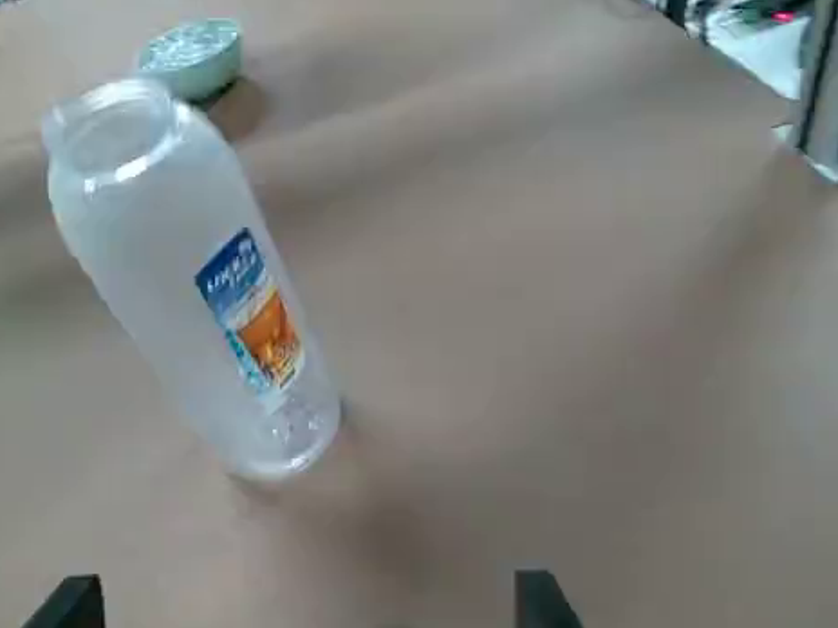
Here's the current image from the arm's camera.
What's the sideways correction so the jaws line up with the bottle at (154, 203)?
Close to 77 millimeters to the left.
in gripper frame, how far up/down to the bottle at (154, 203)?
It's 92 millimeters up in the gripper's frame.
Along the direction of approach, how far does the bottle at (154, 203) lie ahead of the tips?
Close to 153 millimeters.
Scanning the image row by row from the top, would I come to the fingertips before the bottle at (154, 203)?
No.
